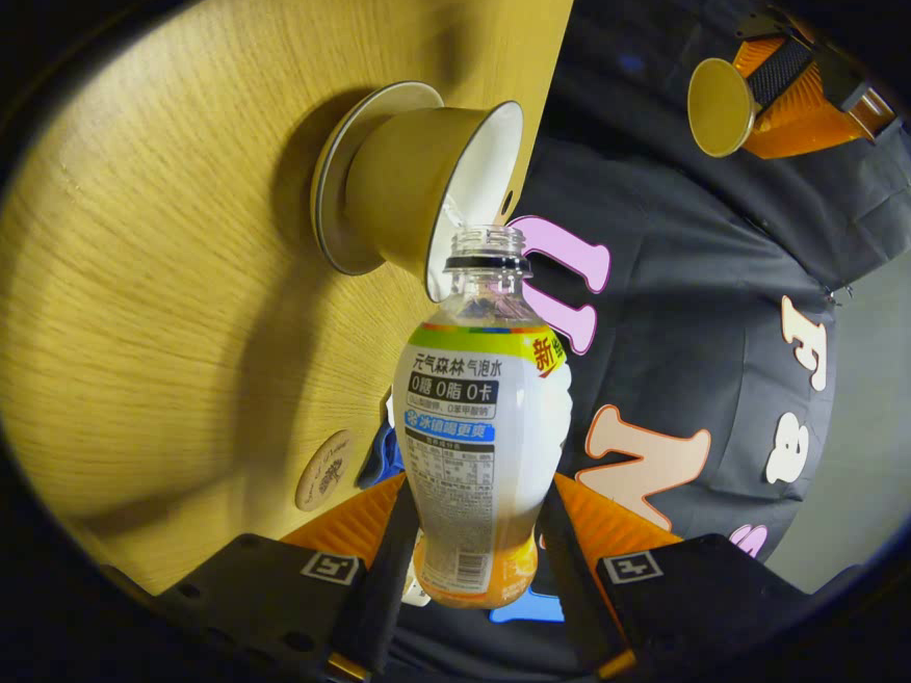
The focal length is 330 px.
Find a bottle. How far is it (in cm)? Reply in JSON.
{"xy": [479, 395], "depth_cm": 9.2}
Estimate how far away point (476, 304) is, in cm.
10.3
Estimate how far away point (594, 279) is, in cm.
70.9
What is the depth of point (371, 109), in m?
0.103
